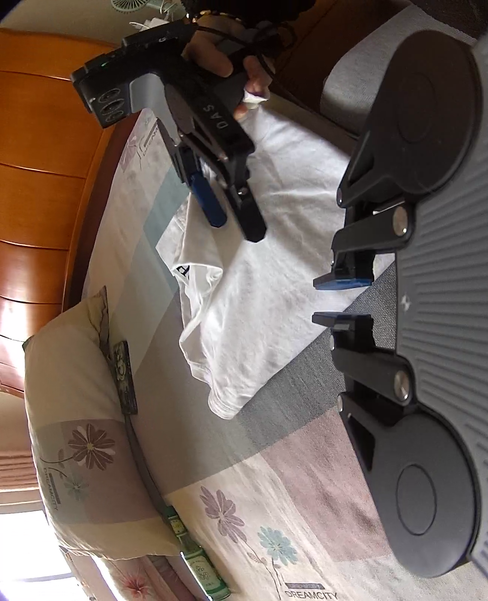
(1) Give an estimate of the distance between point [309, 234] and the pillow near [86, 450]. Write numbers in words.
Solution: five hundred ninety-four millimetres
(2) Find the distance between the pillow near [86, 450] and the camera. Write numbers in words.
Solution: four hundred fifty-seven millimetres
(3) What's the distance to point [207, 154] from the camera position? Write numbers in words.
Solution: one hundred sixty-one millimetres
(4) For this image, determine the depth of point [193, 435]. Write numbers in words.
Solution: three hundred seventy-six millimetres
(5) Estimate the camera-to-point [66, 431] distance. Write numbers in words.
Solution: four hundred sixty-nine millimetres
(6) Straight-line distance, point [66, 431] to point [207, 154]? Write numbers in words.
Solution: six hundred eighteen millimetres
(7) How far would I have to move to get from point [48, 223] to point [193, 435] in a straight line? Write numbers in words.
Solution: seven hundred forty-one millimetres
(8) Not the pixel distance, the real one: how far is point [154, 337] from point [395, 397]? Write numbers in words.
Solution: four hundred thirty-eight millimetres
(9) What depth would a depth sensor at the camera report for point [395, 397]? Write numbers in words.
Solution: sixty-one millimetres
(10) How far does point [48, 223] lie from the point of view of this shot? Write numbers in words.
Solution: six hundred fifty-two millimetres
